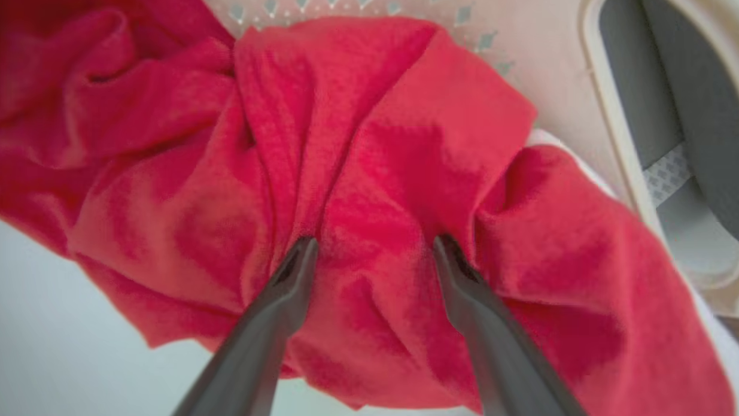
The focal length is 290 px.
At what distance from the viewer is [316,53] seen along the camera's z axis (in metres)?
0.10

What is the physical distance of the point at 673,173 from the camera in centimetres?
26.5

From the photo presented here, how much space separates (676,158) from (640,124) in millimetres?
49

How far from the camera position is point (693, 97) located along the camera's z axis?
221 mm

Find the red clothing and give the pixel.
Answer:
(392, 160)

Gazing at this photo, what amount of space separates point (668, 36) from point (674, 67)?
2.5 centimetres

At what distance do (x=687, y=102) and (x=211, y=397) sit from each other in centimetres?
35.9

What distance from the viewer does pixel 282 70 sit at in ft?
0.33

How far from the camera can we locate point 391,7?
0.12 m

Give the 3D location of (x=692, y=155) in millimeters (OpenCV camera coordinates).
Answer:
(295, -48, 253)

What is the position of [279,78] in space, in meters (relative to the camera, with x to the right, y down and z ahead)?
(-0.031, -0.045, 0.102)

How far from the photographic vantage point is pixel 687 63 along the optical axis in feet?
0.70

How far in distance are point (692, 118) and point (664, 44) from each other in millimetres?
66

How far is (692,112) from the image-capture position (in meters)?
0.23

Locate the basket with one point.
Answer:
(543, 28)

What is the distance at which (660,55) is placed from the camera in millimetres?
230
